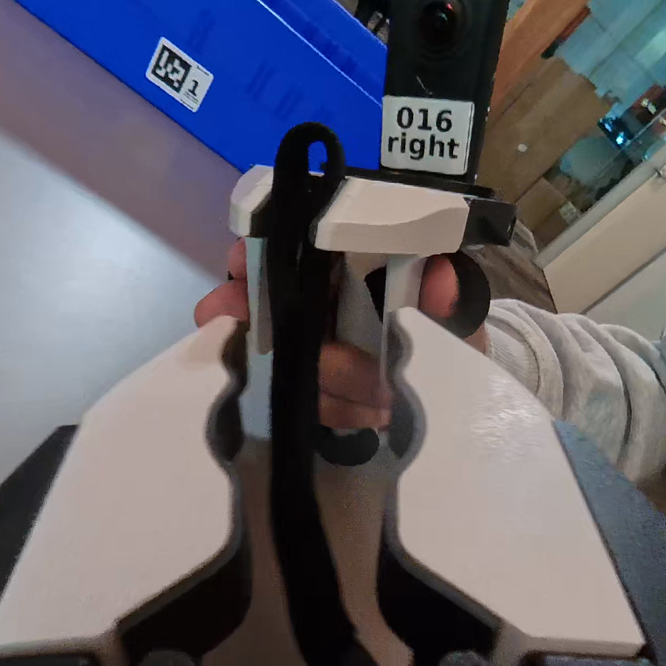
Quick one: depth of point [354, 269]? Measure in mm.
208
Along the viewing direction, how far away is point [652, 609]? Measure in mm.
65
Depth to point [570, 500], please. Measure in mm.
79
Which has the larger distance to the camera, point [311, 574] or point [167, 271]?
point [167, 271]
Say which is more distant from the camera: point [98, 359] or point [48, 554].
point [98, 359]
Estimate the true distance between point [167, 271] and point [311, 574]. Measure in mm.
172
